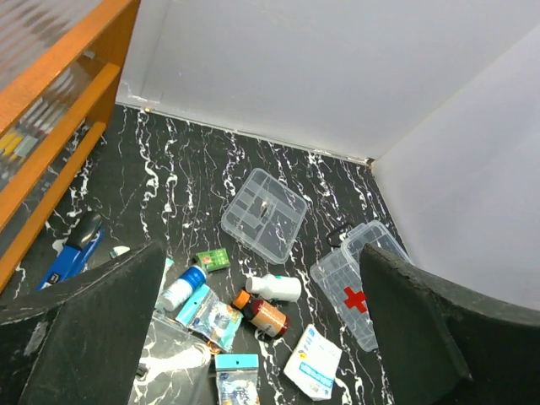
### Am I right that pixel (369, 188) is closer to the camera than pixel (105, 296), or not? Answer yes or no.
no

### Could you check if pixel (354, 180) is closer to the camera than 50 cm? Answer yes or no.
no

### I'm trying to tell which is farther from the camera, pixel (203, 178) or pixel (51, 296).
pixel (203, 178)

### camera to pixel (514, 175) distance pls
78.0 cm

